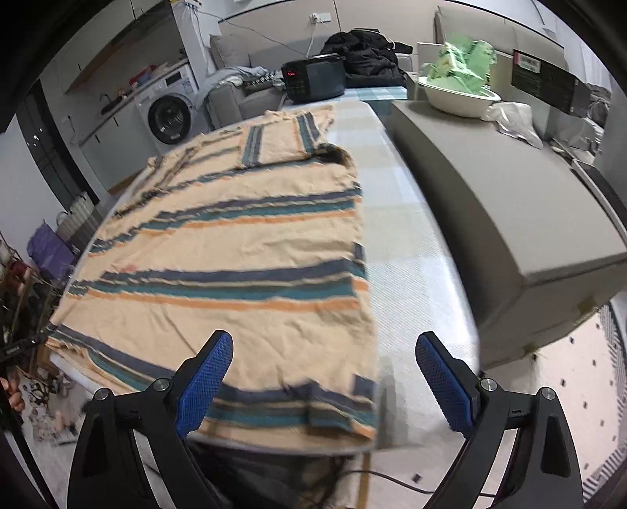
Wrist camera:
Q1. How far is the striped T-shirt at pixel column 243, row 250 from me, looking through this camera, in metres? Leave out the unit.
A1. 0.234

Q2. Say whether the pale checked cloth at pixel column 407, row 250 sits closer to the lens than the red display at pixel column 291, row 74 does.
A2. Yes.

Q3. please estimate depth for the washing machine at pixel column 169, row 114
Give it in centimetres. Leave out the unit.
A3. 149.2

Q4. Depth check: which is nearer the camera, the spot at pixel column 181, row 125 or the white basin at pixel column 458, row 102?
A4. white basin at pixel column 458, row 102

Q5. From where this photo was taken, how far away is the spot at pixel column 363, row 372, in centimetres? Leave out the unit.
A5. 14.6

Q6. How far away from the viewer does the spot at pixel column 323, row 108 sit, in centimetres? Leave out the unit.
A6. 46.8

